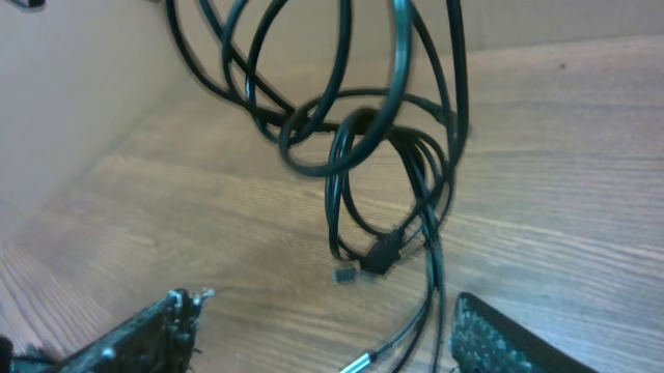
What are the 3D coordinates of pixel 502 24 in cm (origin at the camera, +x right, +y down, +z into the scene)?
(29.3, -27.2, 56.6)

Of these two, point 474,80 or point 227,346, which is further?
point 474,80

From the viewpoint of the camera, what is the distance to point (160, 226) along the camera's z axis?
1.970 feet

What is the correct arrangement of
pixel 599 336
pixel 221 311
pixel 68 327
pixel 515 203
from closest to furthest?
1. pixel 599 336
2. pixel 515 203
3. pixel 221 311
4. pixel 68 327

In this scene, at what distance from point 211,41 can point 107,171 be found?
0.440m

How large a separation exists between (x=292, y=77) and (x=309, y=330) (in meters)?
0.613

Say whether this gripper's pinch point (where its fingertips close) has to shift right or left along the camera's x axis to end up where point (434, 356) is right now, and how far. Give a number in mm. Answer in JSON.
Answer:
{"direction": "right", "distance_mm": 98}

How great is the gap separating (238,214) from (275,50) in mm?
492

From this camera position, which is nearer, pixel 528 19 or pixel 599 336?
pixel 599 336

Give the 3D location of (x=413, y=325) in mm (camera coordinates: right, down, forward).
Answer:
(84, 142, 338)

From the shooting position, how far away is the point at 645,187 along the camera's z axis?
13.70 inches

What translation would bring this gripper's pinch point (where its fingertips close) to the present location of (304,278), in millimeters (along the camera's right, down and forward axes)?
(-31, 82, 325)

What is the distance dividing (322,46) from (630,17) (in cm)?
54.1

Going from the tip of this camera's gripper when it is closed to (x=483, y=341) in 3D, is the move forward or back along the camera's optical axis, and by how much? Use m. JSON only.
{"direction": "back", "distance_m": 0.018}

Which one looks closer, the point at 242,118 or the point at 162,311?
the point at 162,311

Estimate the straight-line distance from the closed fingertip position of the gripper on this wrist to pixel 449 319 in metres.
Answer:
0.281

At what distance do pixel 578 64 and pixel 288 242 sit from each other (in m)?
0.503

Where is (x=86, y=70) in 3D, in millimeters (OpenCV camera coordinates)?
(-622, -292, 854)

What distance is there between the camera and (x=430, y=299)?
34.9 cm

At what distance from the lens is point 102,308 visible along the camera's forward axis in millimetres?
512

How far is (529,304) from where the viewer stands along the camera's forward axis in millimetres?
314

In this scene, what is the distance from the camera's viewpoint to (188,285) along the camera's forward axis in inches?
18.89

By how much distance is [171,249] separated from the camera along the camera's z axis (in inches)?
21.54

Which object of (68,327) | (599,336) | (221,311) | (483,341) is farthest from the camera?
(68,327)

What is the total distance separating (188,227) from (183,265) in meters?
0.078

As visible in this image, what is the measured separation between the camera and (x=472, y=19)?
1.907 feet

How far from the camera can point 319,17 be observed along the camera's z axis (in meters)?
0.718
